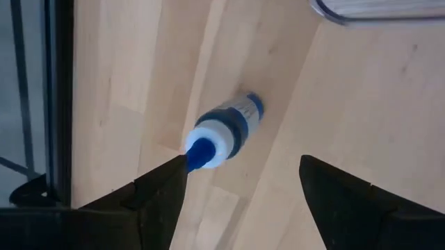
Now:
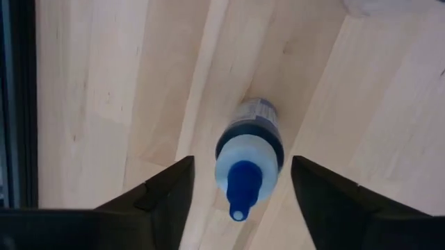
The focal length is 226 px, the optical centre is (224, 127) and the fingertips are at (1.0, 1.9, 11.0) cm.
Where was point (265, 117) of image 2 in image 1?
[237, 108]
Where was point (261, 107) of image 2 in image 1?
[241, 100]
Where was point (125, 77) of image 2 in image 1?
[141, 73]
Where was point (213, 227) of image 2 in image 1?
[211, 205]
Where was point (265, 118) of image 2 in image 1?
[237, 109]
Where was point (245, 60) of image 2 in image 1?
[238, 58]
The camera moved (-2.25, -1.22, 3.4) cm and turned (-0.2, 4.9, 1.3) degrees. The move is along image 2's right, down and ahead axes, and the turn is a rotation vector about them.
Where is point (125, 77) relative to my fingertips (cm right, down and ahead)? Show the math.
Match in image 1: (141, 73)
Lens distortion: small
With the camera's turn undone = (141, 73) rotated by (0.2, -4.9, -1.3) degrees = (117, 72)
Shift in x = 117 - 125 = -8 px, too small to triangulate
Estimated depth ≈ 19.0 cm
Right of the camera = (x - centre x) · depth / focal length = (125 - 224) · 19.0 / 226 = -8.3 cm
Down from the camera = (y - centre y) · depth / focal length = (77 - 127) · 19.0 / 226 = -4.2 cm
Offset = (right, down, depth) - fingertips = (-8.3, -4.2, 19.0) - (1.0, 1.9, 11.0) = (-9.3, -6.1, 8.0) cm
Would closing now pinch that exact spot? no
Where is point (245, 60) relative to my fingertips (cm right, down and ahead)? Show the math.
Match in image 1: (238, 58)
Lens distortion: small
With the camera's turn undone = (238, 58) rotated by (0.2, -4.9, -1.3) degrees = (217, 57)
Shift in x = 217 - 245 = -28 px
Pixels from centre = 217 - 224 = -7 px
Depth = (focal length · move right - pixels from centre · move ahead) / shift = (226 · (-2.25) - (-7) · 3.4) / (-28) = (-508.5 - (-23.8)) / (-28) = -484.7 / (-28) = 17.3 cm
Right of the camera = (x - centre x) · depth / focal length = (245 - 224) · 17.3 / 226 = 1.6 cm
Down from the camera = (y - centre y) · depth / focal length = (60 - 127) · 17.3 / 226 = -5.1 cm
Offset = (right, down, depth) - fingertips = (1.6, -5.1, 17.3) - (1.0, 1.9, 11.0) = (0.6, -7.0, 6.3) cm
Would closing now pinch that exact spot? no
